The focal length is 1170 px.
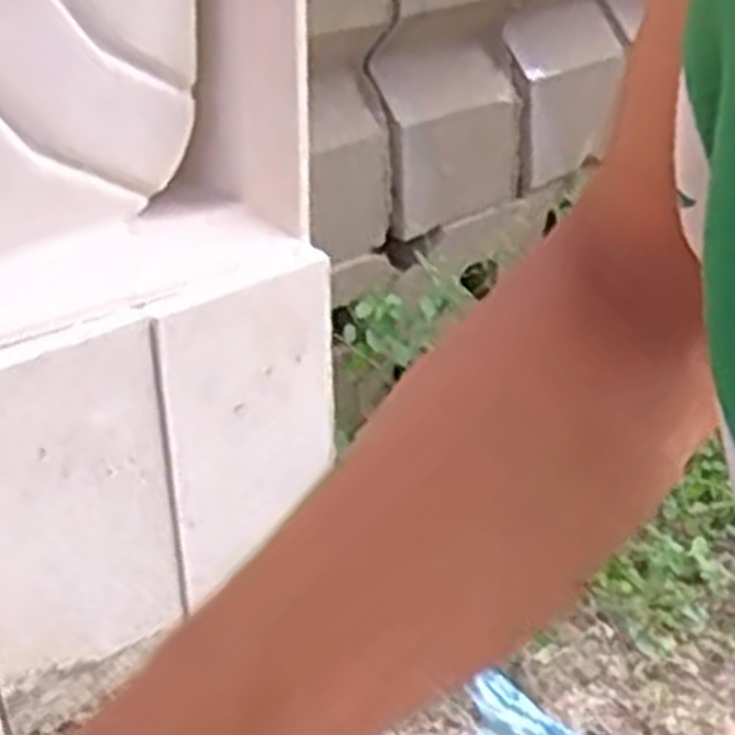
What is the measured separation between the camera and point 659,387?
1.064 feet

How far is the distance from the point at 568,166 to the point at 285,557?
0.566 meters

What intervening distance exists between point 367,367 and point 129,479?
0.214 m

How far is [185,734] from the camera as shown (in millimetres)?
223

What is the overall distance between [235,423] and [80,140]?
0.518ft

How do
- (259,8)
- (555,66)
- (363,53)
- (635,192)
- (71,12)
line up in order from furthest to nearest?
(555,66) > (363,53) > (259,8) > (71,12) > (635,192)

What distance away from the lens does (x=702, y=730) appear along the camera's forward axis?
60.4 centimetres

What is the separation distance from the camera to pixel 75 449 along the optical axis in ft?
1.748

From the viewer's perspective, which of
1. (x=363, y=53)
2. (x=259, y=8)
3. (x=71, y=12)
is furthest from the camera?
(x=363, y=53)

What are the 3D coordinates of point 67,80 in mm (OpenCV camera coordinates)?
(-122, -116, 500)

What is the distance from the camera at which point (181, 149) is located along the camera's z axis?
1.805ft

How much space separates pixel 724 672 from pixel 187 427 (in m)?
0.334

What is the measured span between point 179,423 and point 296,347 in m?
0.073

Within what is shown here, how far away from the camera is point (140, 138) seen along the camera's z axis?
533 millimetres

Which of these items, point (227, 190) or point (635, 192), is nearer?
point (635, 192)

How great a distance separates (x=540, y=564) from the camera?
0.302 metres

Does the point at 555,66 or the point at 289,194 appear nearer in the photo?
the point at 289,194

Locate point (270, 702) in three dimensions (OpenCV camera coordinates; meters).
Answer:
(-0.020, 0.069, 0.238)

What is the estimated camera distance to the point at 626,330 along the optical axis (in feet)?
1.044

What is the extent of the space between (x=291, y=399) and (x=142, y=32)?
19.4 centimetres

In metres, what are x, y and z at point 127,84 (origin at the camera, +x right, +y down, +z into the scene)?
(-0.102, -0.119, 0.520)

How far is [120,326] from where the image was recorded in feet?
1.710

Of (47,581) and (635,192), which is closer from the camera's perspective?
(635,192)
